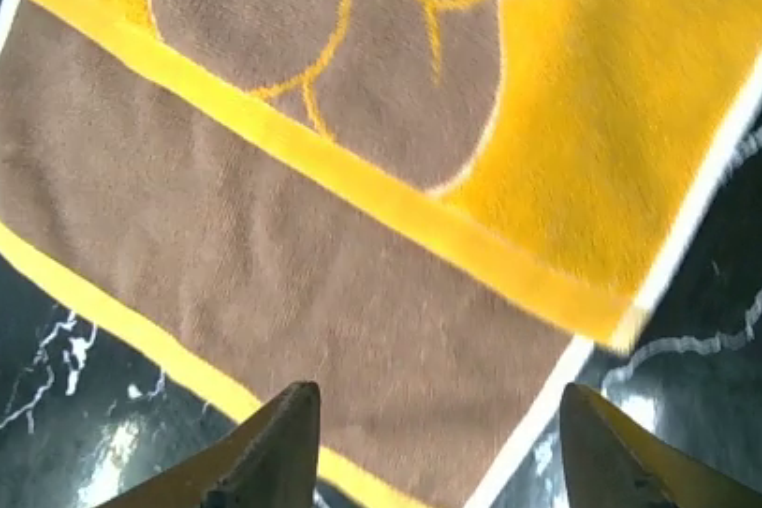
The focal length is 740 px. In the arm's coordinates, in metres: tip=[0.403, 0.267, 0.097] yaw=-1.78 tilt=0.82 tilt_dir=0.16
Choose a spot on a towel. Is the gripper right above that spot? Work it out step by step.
Towel: at (517, 49)
Spot straight below the gripper: (534, 340)
Offset right in the image ≈ -0.002 m
Offset up in the image ≈ 0.083 m
Image right, in the arm's axes = (cos(yaw), sin(yaw)) = (cos(-1.78), sin(-1.78)) = (-0.208, -0.978)
Image up, in the arm's axes = (-sin(yaw), cos(yaw)) = (0.978, -0.208)
Move = offset right * image right + offset up * image up = -0.002 * (-0.208, -0.978) + 0.083 * (0.978, -0.208) = (0.082, -0.015) m
New position = tip + move = (0.403, 0.267) + (0.082, -0.015) = (0.485, 0.252) m
Length of the move = sqrt(0.082^2 + (-0.015)^2) = 0.083 m
Lined up (within 0.02 m)? 0.083 >= 0.02, so no
